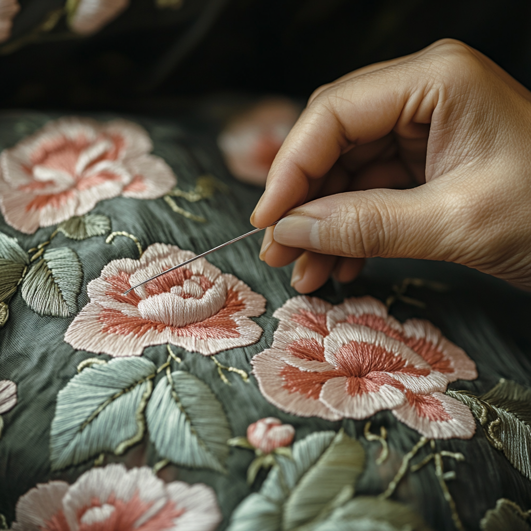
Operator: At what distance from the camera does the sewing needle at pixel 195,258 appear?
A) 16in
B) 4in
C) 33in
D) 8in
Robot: D
